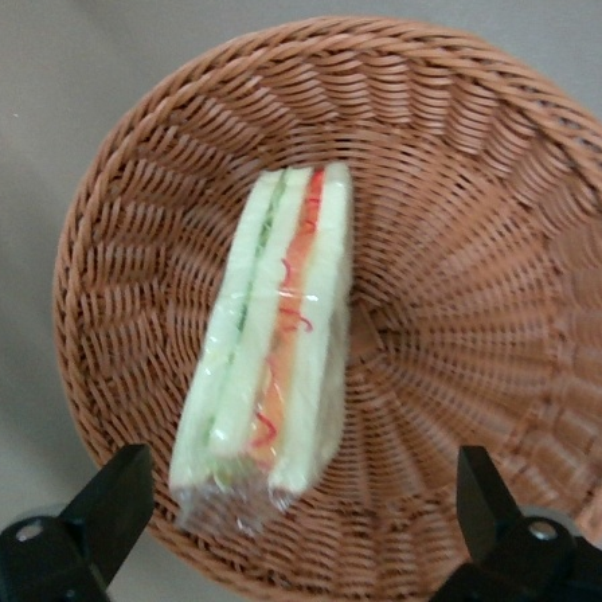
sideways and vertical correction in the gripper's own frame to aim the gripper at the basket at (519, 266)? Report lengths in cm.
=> 9.9 cm to the right, 4.5 cm up.
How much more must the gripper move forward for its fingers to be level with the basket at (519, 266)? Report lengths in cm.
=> 10.6 cm.
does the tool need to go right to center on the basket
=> Yes.
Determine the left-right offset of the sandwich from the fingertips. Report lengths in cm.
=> 1.4 cm to the left.
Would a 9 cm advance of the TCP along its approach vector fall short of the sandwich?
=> No.
